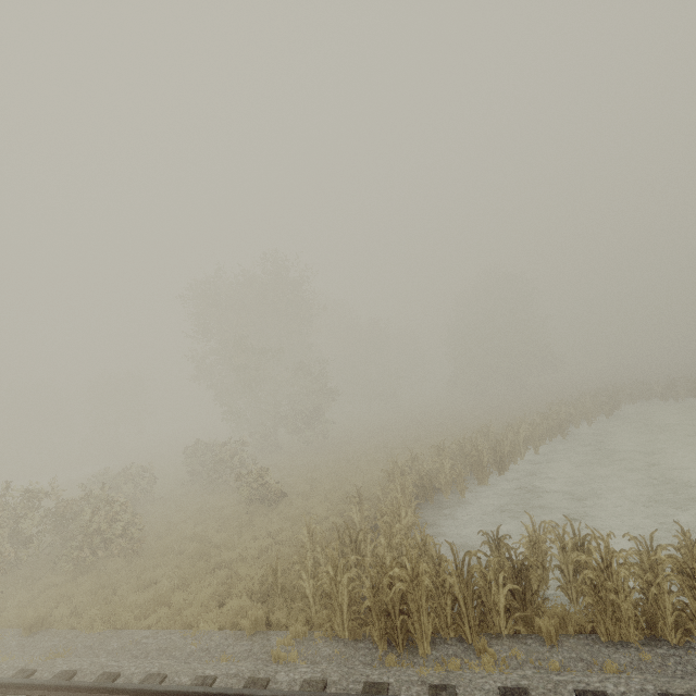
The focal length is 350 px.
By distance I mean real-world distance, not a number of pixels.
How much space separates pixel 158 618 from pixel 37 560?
26.0 feet

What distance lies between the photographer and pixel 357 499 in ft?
40.0

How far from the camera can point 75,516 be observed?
45.1 ft

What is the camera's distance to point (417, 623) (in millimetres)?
6328

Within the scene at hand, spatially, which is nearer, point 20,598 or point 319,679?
point 319,679

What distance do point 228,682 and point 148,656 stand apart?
2.46 metres

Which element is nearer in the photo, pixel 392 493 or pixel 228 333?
pixel 392 493

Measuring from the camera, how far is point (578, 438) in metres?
22.0

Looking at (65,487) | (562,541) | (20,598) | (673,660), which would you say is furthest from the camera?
(65,487)

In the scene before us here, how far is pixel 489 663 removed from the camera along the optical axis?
568 centimetres

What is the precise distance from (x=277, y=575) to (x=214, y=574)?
341cm

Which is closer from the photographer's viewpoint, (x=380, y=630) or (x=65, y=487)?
(x=380, y=630)

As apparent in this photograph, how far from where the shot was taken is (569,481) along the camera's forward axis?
50.2ft

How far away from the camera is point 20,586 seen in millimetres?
11812

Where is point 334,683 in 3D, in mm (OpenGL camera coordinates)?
(-225, -5555, -5762)

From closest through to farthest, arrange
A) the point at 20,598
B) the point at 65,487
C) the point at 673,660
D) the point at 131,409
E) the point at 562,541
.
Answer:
the point at 673,660, the point at 562,541, the point at 20,598, the point at 65,487, the point at 131,409

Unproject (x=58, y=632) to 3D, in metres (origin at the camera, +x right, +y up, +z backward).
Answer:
(-7.22, -7.08, -8.66)

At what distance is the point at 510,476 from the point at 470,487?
2.33 meters

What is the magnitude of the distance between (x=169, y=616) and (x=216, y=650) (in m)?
2.55

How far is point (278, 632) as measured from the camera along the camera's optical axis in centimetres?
747

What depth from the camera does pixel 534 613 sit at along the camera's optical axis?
680 centimetres
